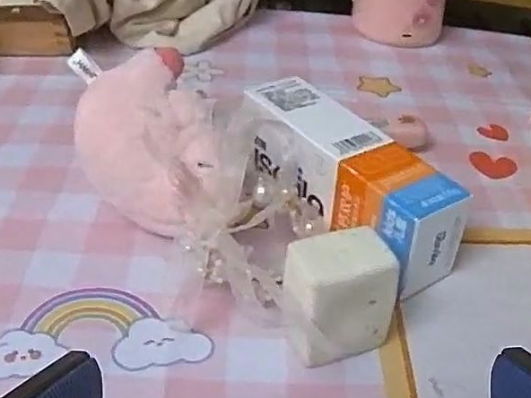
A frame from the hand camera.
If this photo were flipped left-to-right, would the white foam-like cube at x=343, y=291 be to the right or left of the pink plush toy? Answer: left
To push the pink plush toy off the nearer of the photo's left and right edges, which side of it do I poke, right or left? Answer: right
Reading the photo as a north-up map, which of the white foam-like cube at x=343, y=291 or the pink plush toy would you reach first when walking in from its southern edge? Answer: the white foam-like cube
